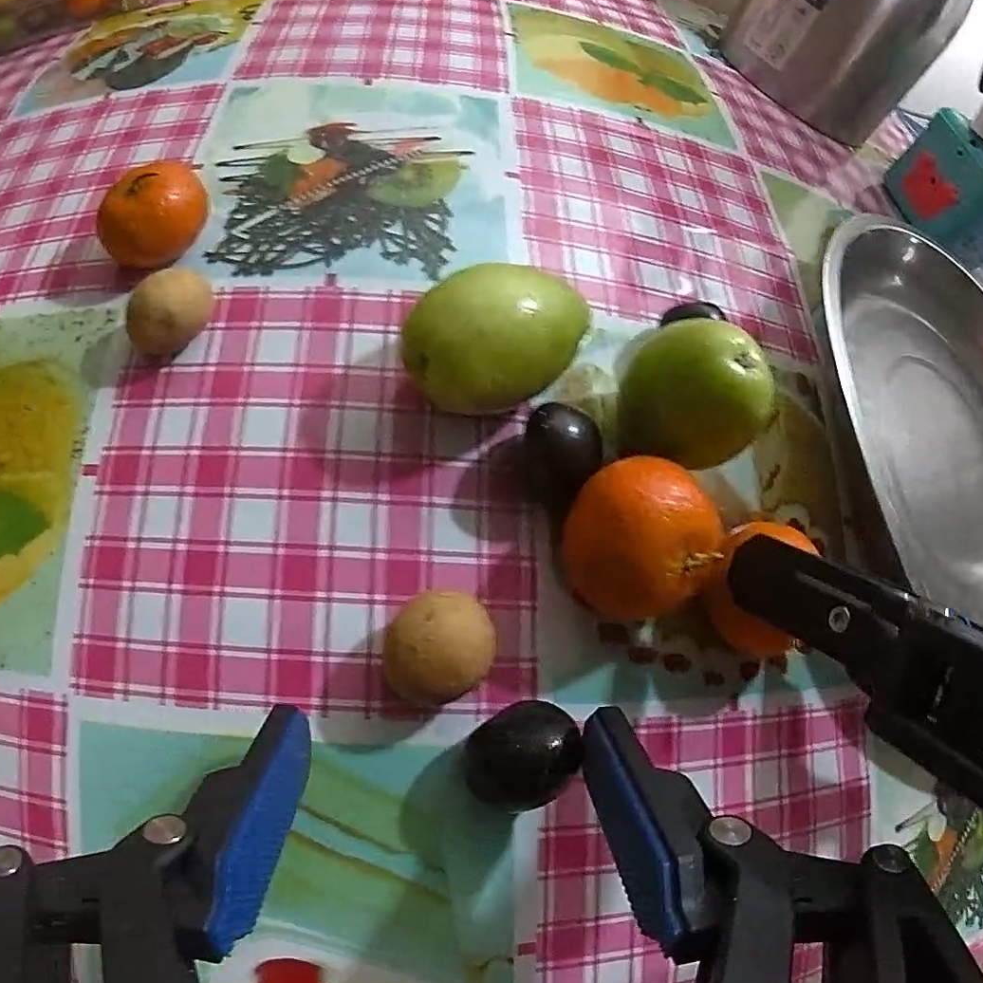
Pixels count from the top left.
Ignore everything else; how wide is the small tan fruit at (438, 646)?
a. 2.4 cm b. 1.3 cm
a
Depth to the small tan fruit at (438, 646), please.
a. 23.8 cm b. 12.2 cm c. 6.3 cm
b
